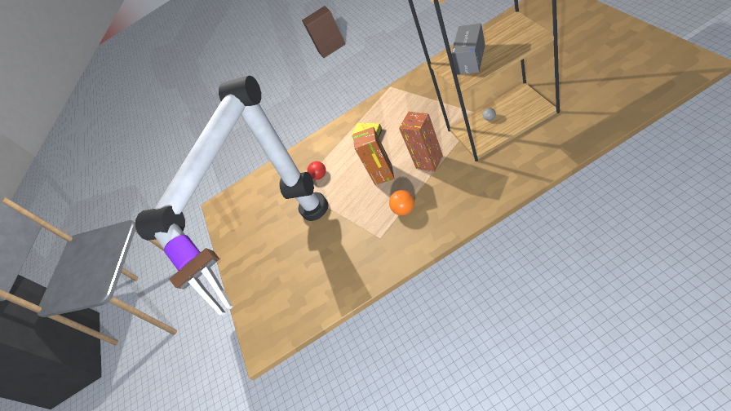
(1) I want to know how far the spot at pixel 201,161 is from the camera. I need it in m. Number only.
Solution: 1.17
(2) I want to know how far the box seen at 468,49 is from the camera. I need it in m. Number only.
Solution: 1.22
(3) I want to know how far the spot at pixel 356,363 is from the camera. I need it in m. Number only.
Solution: 1.87
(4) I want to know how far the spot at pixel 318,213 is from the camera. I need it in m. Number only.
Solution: 1.55
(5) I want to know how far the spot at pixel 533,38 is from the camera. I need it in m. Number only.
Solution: 1.26
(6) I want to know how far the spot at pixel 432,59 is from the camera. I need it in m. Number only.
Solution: 1.84
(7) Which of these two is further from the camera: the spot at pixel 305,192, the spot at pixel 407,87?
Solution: spot at pixel 407,87
